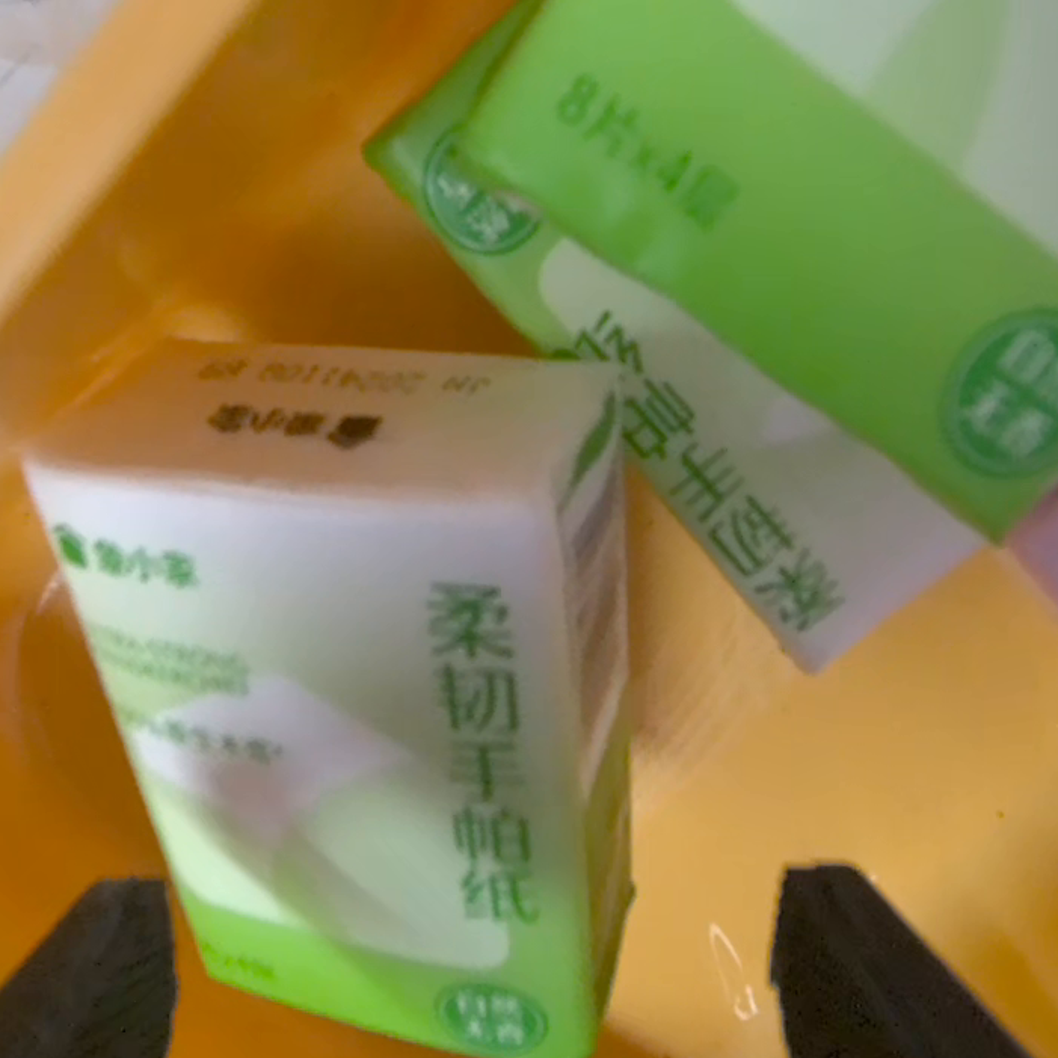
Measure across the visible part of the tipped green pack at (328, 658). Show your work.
True size ≈ 6.9 cm
Edges: (328, 347), (328, 1018)
Size in the image = 1018 - 347 = 671 px
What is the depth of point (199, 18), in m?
0.063
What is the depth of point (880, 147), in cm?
7.2
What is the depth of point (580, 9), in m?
0.070
